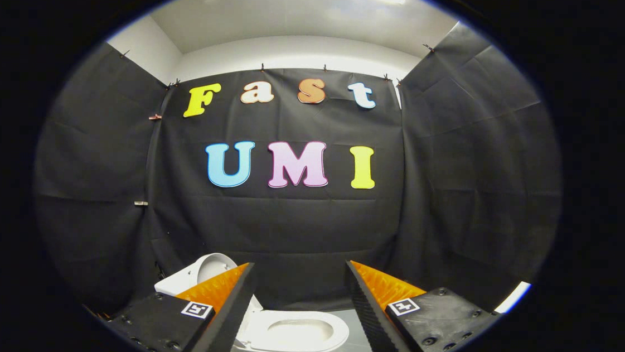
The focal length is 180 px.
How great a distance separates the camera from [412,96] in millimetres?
1244

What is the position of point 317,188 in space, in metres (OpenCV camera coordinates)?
(0.030, 0.087, 1.082)

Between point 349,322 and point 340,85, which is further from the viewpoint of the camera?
point 340,85

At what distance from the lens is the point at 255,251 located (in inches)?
37.85

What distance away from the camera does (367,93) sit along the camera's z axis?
139.7 cm

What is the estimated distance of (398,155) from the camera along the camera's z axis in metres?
1.222

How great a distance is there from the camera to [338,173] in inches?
44.31

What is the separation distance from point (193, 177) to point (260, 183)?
455mm

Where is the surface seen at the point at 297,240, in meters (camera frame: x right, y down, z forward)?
(-0.085, 0.431, 1.001)

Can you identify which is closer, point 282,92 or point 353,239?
point 353,239

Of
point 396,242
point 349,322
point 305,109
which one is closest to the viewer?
point 349,322

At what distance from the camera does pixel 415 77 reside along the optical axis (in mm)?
1218

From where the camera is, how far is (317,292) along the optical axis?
967 millimetres

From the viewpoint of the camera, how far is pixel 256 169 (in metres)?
1.063

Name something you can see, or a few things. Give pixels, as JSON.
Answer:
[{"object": "white toilet", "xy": [296, 334]}]

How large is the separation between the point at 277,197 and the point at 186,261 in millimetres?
848

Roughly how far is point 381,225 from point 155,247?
1572mm

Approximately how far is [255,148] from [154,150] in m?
0.808
